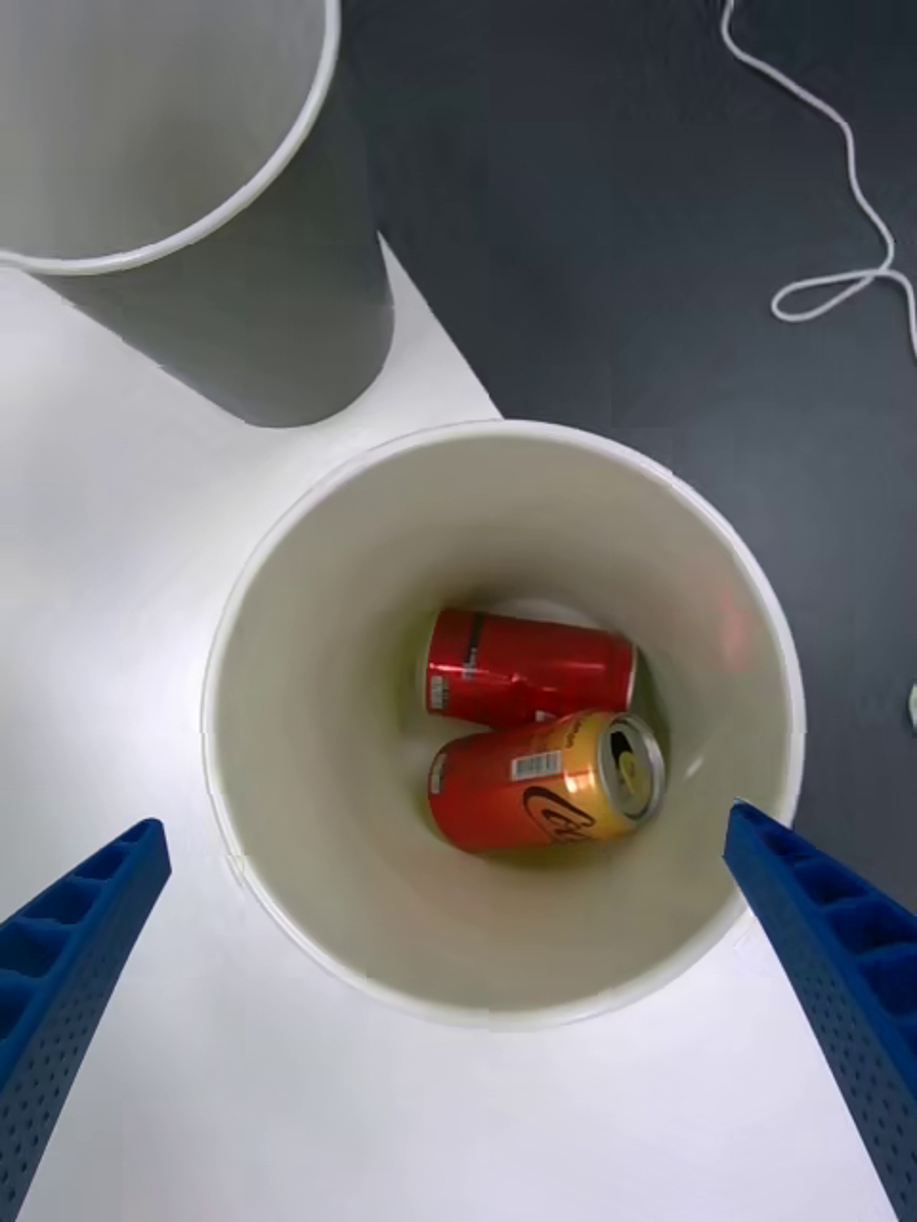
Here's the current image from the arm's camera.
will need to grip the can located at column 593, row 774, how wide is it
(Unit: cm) The can located at column 593, row 774: about 5.9 centimeters.
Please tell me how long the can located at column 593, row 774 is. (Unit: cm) Probably 13.2 centimeters.
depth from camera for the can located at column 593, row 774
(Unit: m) Depth: 0.351 meters.
